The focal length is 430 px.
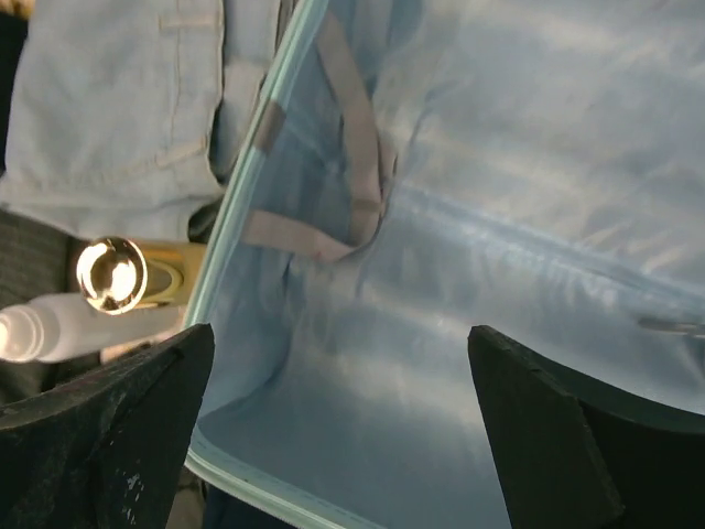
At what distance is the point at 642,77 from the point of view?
33.3 cm

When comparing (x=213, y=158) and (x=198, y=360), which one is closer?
(x=198, y=360)

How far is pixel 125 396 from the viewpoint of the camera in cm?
8.8

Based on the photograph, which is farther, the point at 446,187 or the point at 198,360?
the point at 446,187

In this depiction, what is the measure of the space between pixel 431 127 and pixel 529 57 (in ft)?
0.310

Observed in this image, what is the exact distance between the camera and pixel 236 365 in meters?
0.314

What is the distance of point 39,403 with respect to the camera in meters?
0.078

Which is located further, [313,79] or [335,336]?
[335,336]

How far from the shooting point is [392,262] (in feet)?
1.173

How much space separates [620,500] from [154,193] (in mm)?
376

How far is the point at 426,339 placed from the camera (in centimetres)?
35.7

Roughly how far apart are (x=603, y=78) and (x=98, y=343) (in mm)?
425

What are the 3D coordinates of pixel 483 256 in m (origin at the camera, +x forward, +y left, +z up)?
(0.352, -0.107, 0.010)

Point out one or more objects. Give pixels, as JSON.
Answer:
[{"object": "luggage", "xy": [463, 364]}]

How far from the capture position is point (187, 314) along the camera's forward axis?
0.261 metres

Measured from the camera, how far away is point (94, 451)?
7.8cm

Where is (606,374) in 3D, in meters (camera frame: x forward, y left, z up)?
(0.339, -0.202, -0.084)

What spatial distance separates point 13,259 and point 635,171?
1.708 ft
